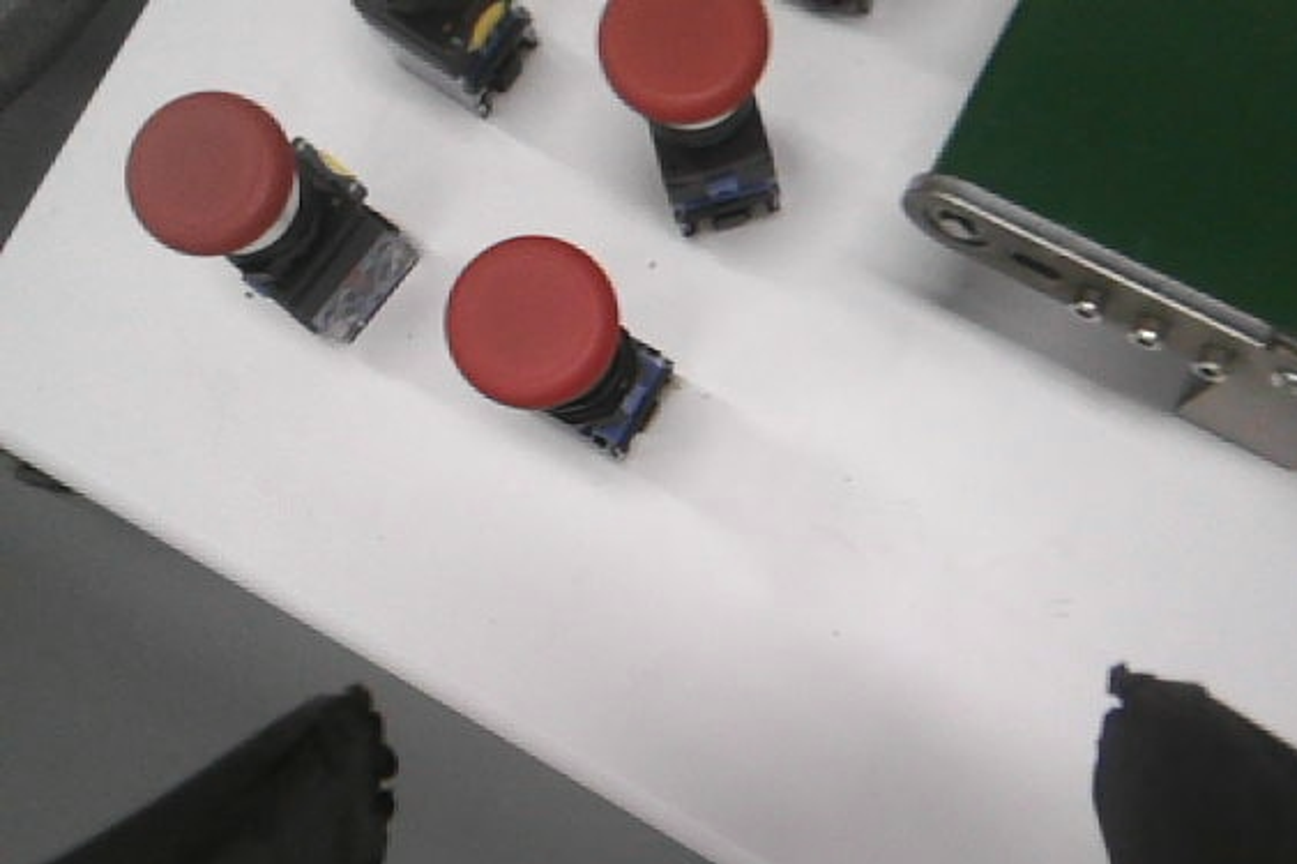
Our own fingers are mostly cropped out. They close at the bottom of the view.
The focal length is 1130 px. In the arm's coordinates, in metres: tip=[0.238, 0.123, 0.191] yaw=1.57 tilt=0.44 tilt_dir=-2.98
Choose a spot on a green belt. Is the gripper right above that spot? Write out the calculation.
Green belt: at (1242, 160)
Where the gripper would land: (772, 688)
Gap right in the picture: about 0.096 m
Gap up in the picture: about 0.119 m
Picture right, in the arm's axes = (cos(yaw), sin(yaw)) = (cos(1.57), sin(1.57)) = (0.001, 1.000)
Picture up, in the arm's axes = (-sin(yaw), cos(yaw)) = (-1.000, 0.001)
Move = gap right * picture right + gap up * picture up = 0.096 * (0.001, 1.000) + 0.119 * (-1.000, 0.001) = (-0.119, 0.096) m
New position = tip + move = (0.238, 0.123) + (-0.119, 0.096) = (0.119, 0.219) m
Distance to move = sqrt((-0.119)^2 + 0.096^2) = 0.153 m
Lined up (within 0.02 m)? 0.153 >= 0.02, so no
